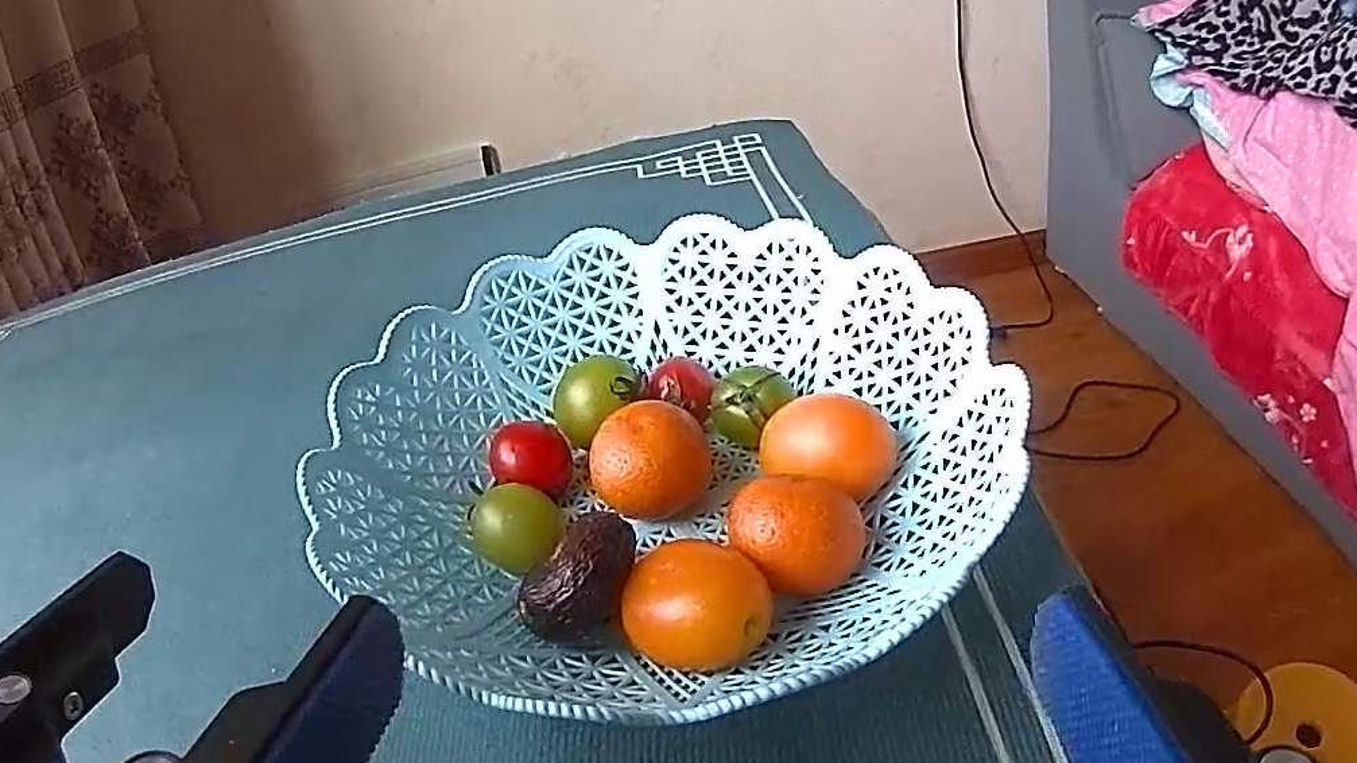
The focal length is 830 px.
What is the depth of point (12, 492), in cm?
32.4
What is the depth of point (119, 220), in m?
0.984
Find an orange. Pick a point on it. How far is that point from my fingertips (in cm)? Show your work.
Where the fingertips would meet: pixel (723, 595), depth ~ 12.9 cm
Orange: pixel (691, 600), depth ~ 20.3 cm
Ahead = object depth - fingertip depth = 20.3 - 12.9 = 7.4 cm
Right of the fingertips ~ -0.7 cm
Down from the fingertips ~ 2.2 cm
Total distance = sqrt(ahead**2 + right**2 + down**2) = sqrt(7.4**2 + (-0.7)**2 + 2.2**2) = 7.8 cm
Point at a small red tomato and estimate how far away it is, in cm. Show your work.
Position in the image: (526, 454)
Edge pixels: (487, 443), (573, 466)
Apparent size = sqrt((573 - 487)**2 + (466 - 443)**2) = 89 px
Physical size ~ 3.0 cm
Depth = focal length * physical size / apparent size = 830 * 3.0 / 89 = 28.0 cm
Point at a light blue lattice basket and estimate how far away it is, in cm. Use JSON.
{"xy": [728, 297], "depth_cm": 32.4}
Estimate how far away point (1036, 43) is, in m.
1.505
